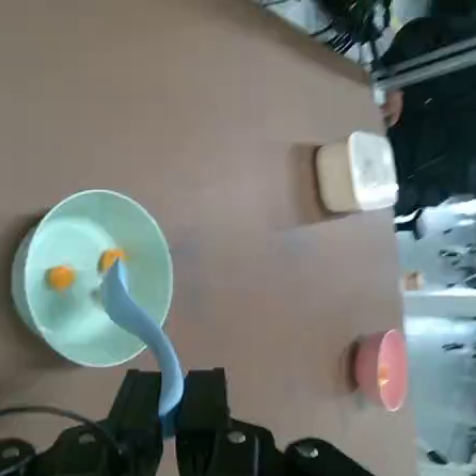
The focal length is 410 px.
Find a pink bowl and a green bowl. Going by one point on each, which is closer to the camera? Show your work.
Pink bowl: pixel (380, 392), depth ≈ 65.0 cm
Green bowl: pixel (90, 223), depth ≈ 31.4 cm
Depths: 31.4 < 65.0
Answer: green bowl
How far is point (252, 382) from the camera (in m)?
0.477
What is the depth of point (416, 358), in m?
3.861
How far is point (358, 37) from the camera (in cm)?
75.9
